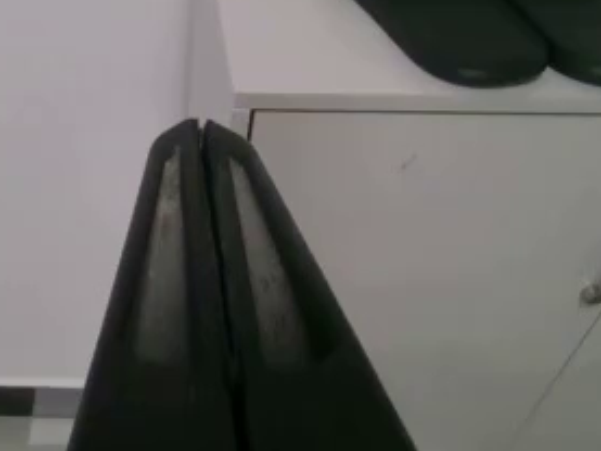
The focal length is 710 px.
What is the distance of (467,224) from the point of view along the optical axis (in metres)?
0.40

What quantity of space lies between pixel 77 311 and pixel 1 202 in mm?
185

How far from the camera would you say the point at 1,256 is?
0.72 m

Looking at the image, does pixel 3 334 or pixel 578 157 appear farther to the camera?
pixel 3 334

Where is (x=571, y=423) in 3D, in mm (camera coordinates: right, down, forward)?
(194, 145, 585)

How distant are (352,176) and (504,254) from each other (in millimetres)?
116

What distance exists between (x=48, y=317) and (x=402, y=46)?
1.949 feet

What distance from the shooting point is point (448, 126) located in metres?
0.35

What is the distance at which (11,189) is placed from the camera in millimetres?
657

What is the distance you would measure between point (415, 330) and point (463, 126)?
0.16 meters

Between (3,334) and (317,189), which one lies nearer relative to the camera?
(317,189)

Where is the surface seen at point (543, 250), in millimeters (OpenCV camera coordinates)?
(129, 13, 427)

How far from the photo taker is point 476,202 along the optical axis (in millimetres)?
389

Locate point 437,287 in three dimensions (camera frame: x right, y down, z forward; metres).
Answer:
(0.075, 0.035, 0.434)

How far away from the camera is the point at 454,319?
461mm

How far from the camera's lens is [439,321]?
460mm

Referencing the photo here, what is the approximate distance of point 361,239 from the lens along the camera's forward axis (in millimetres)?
392

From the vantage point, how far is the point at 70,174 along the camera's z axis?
0.66 metres

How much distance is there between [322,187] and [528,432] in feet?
1.06

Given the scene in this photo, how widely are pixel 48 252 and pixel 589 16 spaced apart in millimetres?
549

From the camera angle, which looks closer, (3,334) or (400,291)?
(400,291)
